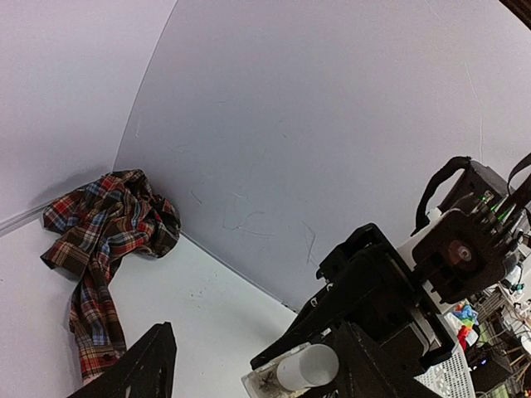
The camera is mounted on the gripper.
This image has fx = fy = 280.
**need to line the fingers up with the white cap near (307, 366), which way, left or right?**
Right!

